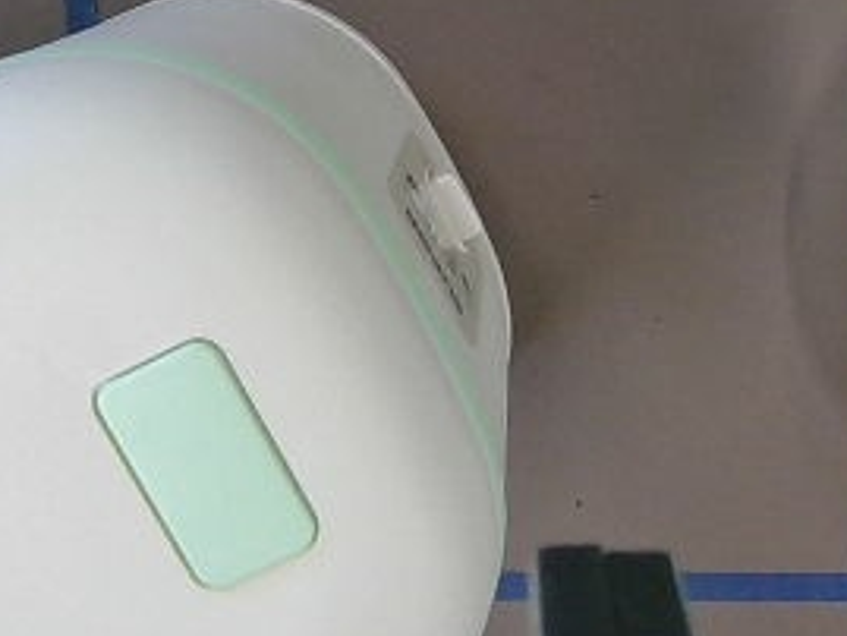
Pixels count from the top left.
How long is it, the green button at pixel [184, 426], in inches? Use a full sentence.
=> The span of the green button at pixel [184, 426] along its longest direction is 1.7 inches.
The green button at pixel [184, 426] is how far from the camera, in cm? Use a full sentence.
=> The camera is separated from the green button at pixel [184, 426] by 26.0 centimeters.
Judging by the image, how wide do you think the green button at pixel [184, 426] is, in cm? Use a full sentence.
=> In reality, the green button at pixel [184, 426] is 2.5 centimeters wide.
